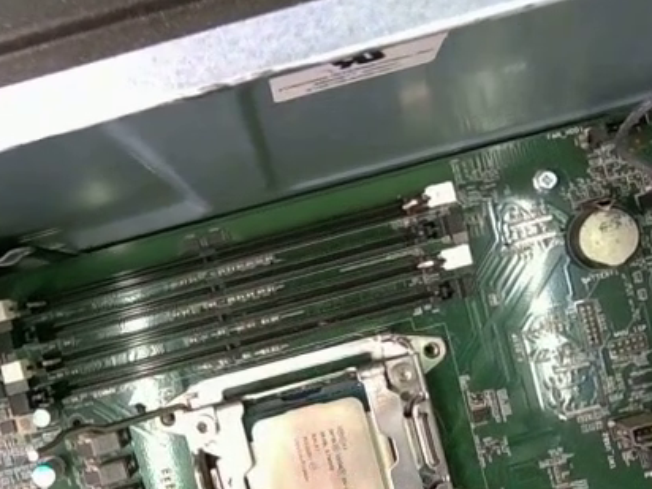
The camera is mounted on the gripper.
Please estimate how far the coin battery at (x=605, y=235) lies from point (x=315, y=117). roughly 0.127 m
Can you tell me whether point (x=315, y=117) or the spot at (x=423, y=434) is closer to the camera? point (x=315, y=117)
Need depth of point (x=247, y=350) from the camera. roughly 0.212 m
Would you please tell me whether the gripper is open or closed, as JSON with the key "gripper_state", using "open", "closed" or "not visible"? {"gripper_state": "not visible"}
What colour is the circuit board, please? Green
How far apart are point (x=72, y=265) and point (x=492, y=242) in real space, point to point? roughly 0.146 m
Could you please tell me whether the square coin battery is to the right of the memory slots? The coin battery is to the right of the memory slots, but it is round rather than square.
